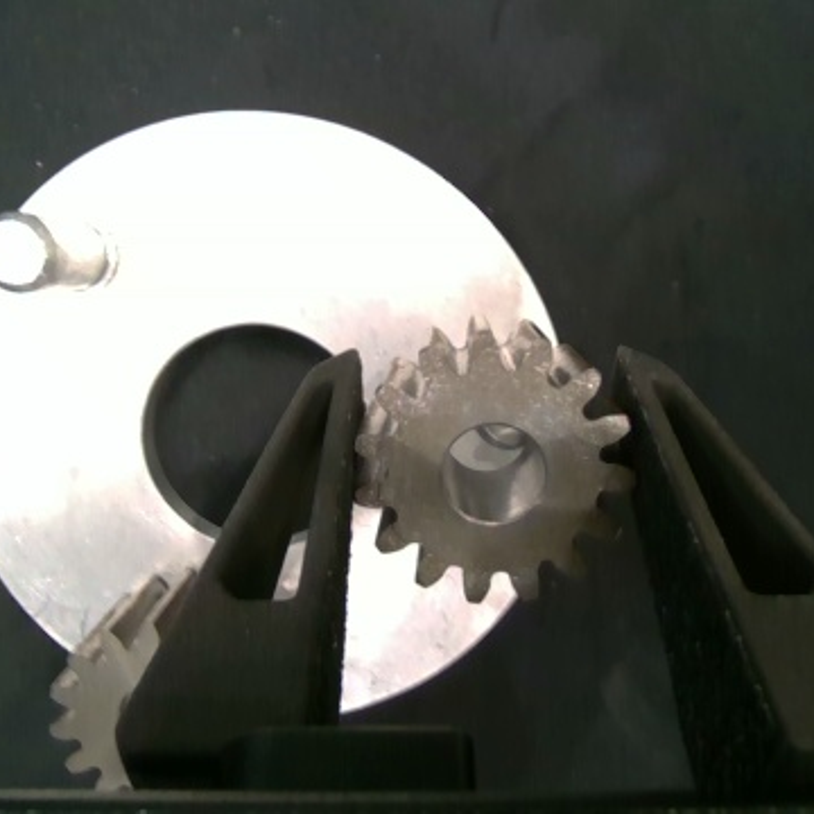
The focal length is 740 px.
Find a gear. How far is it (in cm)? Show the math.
Pixel: (489, 408)
Edges: (395, 550), (591, 366)
Span in the image = sqrt((591 - 395)^2 + (550 - 366)^2) = 269 px
Real span ≈ 3.8 cm
Distance = focal length * real span / span in the image = 740 * 3.8 / 269 = 10.5 cm
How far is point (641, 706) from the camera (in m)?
0.182
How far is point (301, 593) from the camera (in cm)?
7.6
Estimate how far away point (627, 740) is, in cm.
18.4
